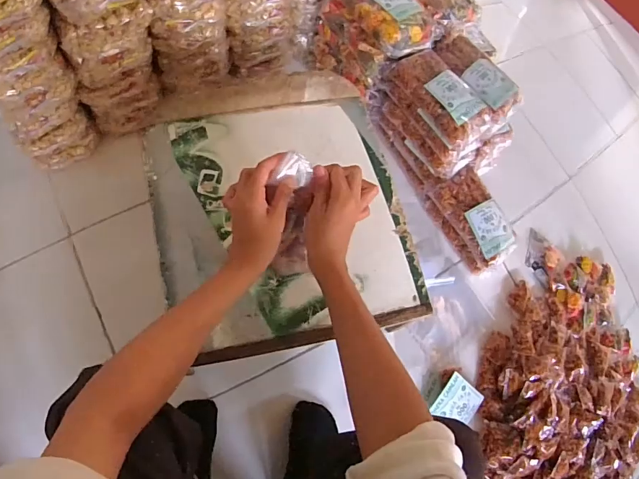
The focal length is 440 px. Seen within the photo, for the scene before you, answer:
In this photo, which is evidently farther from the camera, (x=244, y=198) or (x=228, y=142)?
(x=228, y=142)

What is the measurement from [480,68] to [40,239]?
0.959 metres

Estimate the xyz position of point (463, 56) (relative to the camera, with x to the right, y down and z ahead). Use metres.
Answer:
(0.319, -0.362, 0.829)

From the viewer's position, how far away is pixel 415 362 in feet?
2.637

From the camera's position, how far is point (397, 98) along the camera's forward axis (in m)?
0.847

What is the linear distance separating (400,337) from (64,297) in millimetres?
649

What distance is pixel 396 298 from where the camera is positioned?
2.211 feet

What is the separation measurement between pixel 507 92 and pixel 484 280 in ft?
1.256

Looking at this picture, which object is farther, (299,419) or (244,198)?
(299,419)

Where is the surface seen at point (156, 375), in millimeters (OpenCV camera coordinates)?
(-123, 108, 317)

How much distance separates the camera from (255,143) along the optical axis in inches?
27.54

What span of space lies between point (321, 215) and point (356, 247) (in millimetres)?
255

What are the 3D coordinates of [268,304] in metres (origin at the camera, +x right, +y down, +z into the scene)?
(-0.071, 0.093, 0.628)

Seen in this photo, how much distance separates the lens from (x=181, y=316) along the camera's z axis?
0.361 m

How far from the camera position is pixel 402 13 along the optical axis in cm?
78.1

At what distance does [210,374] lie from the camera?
0.714 meters

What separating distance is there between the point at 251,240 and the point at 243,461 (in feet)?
1.478

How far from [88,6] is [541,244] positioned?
3.469 ft

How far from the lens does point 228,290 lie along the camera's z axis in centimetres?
41.0

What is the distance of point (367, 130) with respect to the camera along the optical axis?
77.8 cm
